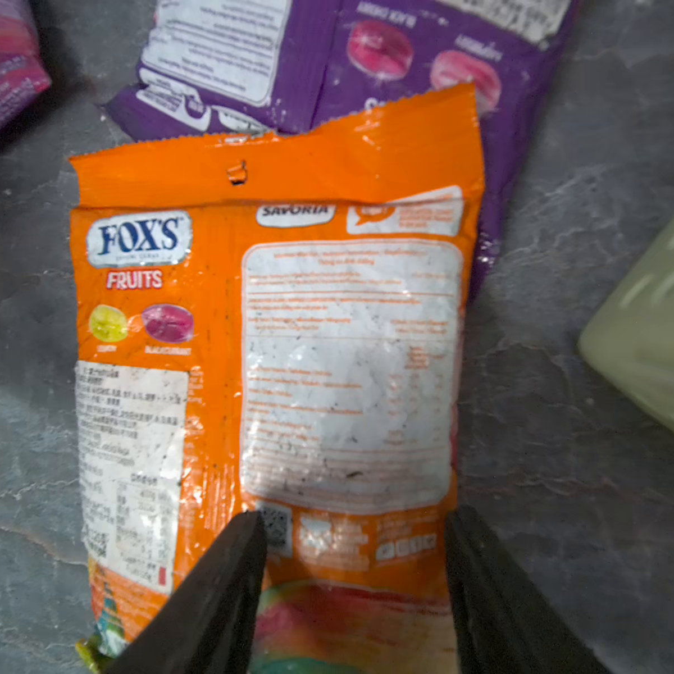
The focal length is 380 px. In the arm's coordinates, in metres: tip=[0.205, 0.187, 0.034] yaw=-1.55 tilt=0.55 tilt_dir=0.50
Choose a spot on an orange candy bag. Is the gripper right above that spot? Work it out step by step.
Orange candy bag: pixel (274, 260)
Going straight down, the gripper lands at: (356, 541)
Offset right in the image ~ -0.024 m
Offset up in the image ~ 0.068 m
Image right, in the arm's axes = (cos(yaw), sin(yaw)) = (cos(-1.55), sin(-1.55)) = (0.021, -1.000)
Image up, in the arm's axes = (-sin(yaw), cos(yaw)) = (1.000, 0.021)
Move = offset right * image right + offset up * image up = -0.024 * (0.021, -1.000) + 0.068 * (1.000, 0.021) = (0.067, 0.025) m
Goal = tip + move = (0.205, 0.187) + (0.067, 0.025) = (0.272, 0.212) m
Length of the move = sqrt(0.067**2 + 0.025**2) = 0.072 m
Lined up (within 0.02 m)? 0.072 >= 0.02, so no
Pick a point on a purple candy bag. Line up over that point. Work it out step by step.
Purple candy bag: pixel (271, 64)
Going straight down, the gripper lands at: (356, 541)
Offset right in the image ~ -0.026 m
Offset up in the image ~ 0.121 m
Image right, in the arm's axes = (cos(yaw), sin(yaw)) = (cos(-1.55), sin(-1.55)) = (0.021, -1.000)
Image up, in the arm's axes = (-sin(yaw), cos(yaw)) = (1.000, 0.021)
Move = offset right * image right + offset up * image up = -0.026 * (0.021, -1.000) + 0.121 * (1.000, 0.021) = (0.120, 0.029) m
Goal = tip + move = (0.205, 0.187) + (0.120, 0.029) = (0.325, 0.216) m
Length of the move = sqrt(0.120**2 + 0.029**2) = 0.123 m
Lined up already (within 0.02 m)? 0.123 >= 0.02, so no
